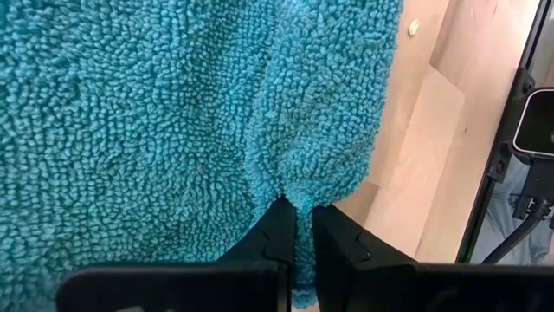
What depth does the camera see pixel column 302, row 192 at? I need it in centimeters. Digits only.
9.5
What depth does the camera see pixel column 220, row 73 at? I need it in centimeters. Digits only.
9.9
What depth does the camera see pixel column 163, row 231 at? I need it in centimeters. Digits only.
9.9
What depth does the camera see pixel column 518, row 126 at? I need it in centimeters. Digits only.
18.2
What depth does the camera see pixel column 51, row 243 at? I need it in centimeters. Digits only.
8.6
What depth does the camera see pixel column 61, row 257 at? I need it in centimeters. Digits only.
8.8
